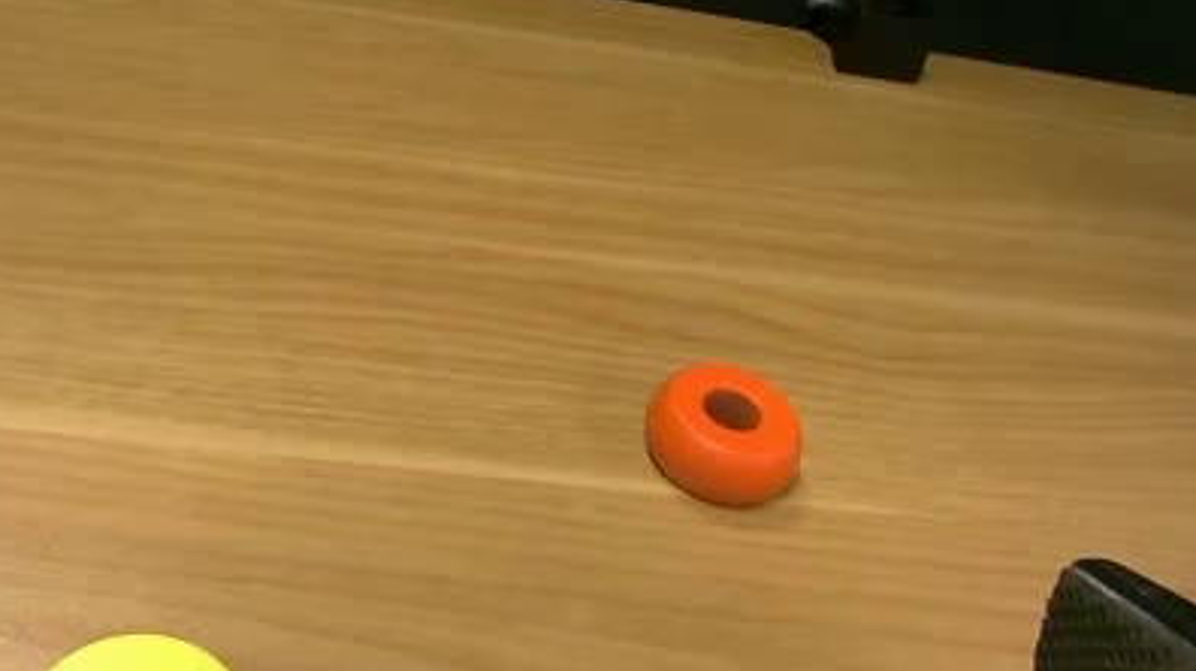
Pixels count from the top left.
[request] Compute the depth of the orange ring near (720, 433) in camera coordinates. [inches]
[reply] ~12.6 inches
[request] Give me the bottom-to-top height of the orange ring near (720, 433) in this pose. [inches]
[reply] ~0.8 inches
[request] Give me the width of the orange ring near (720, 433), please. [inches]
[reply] ~1.6 inches
